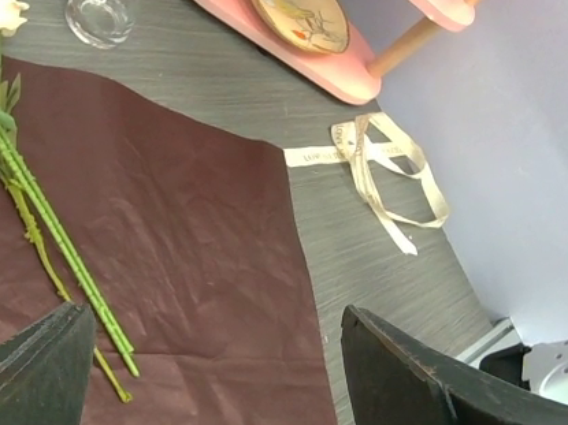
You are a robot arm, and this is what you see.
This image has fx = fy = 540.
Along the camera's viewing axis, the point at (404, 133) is 897 millimeters out.
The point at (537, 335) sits 845 millimeters from the camera.
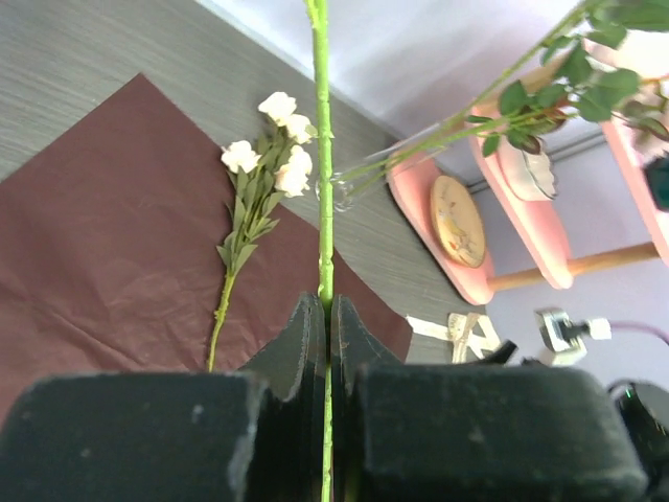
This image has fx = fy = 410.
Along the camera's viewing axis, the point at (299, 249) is 570 millimeters out.
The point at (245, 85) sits 589 millimeters from the camera.
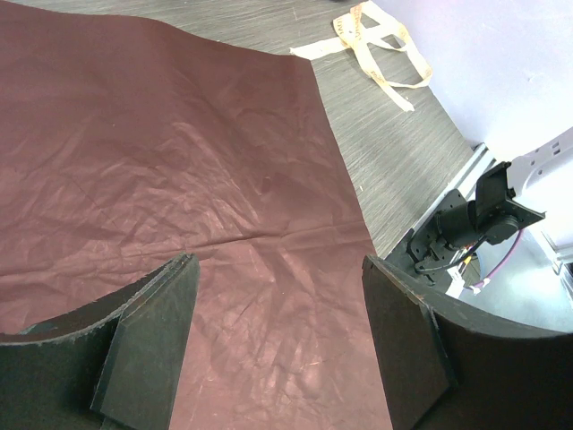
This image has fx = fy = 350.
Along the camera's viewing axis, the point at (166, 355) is 108 millimeters out.
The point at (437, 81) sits 747 millimeters from the camera.
